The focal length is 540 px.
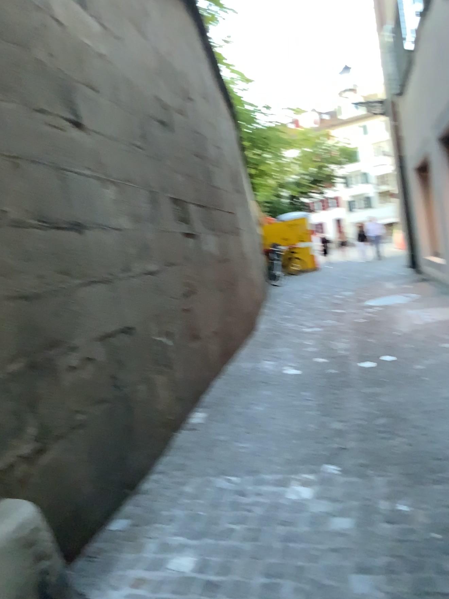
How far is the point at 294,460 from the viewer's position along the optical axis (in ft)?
9.68

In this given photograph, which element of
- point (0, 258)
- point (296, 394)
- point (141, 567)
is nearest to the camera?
point (141, 567)

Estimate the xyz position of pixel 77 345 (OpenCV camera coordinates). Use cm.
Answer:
(-70, 22, 255)

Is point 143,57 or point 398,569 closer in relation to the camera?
point 398,569

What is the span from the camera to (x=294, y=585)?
6.34 feet

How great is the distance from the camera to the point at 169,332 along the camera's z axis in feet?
11.3

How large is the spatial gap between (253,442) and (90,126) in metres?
2.06

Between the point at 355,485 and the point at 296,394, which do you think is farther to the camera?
the point at 296,394

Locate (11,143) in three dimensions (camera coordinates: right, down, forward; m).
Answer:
(-0.95, -0.70, 2.40)

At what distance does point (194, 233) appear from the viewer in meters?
4.32

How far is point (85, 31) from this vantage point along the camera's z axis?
11.2 feet

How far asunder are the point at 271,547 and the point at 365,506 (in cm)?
48

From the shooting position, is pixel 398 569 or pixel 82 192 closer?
pixel 398 569

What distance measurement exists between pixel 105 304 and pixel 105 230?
415 mm

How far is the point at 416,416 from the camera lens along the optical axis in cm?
327

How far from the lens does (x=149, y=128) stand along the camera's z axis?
3.76 metres

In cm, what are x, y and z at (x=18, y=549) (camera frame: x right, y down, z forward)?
(-68, 83, 178)

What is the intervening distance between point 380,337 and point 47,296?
338cm

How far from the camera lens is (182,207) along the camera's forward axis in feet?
13.4

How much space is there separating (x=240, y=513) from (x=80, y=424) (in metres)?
0.85

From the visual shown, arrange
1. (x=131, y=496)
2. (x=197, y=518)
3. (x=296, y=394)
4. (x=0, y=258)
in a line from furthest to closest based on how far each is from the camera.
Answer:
(x=296, y=394) → (x=131, y=496) → (x=197, y=518) → (x=0, y=258)

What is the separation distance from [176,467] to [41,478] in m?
0.88

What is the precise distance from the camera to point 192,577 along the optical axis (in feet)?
6.72
